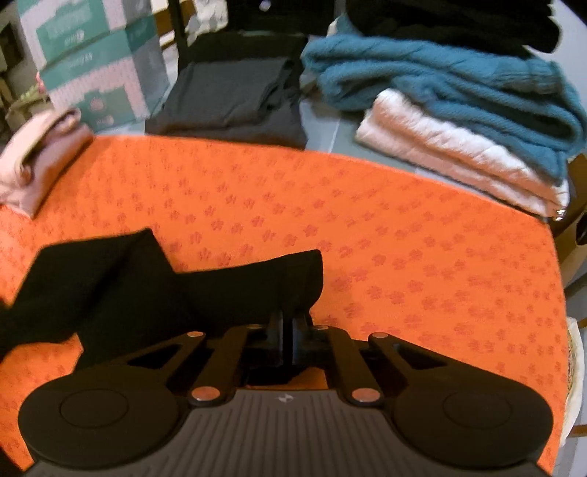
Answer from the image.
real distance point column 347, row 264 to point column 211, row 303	105 millimeters.
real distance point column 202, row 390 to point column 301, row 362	44 millimeters.
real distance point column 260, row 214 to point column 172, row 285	96 millimeters.
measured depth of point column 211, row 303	164 millimeters.
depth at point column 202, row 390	56 millimeters.
